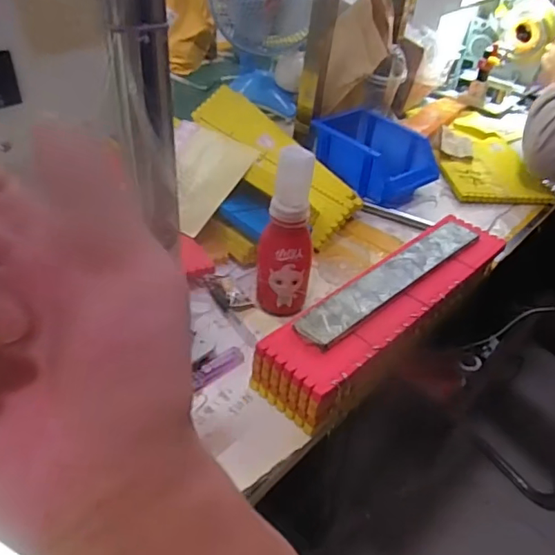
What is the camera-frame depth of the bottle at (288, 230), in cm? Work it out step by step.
Edge pixels: (288, 146), (282, 317)
Physical size parallel to the image plane ≈ 18.1 cm
Size in pixels = √((288 - 282)² + (317 - 146)²) = 171 px
Focal length ≈ 530 px
Depth = focal length · physical size / size in pixels = 530 · 18.1 / 171 = 56.1 cm
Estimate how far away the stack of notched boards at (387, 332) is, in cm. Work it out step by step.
Edge pixels: (268, 402), (502, 239)
Physical size parallel to the image plane ≈ 30.4 cm
Size in pixels = √((502 - 268)² + (402 - 239)²) = 285 px
Depth = focal length · physical size / size in pixels = 530 · 30.4 / 285 = 56.5 cm
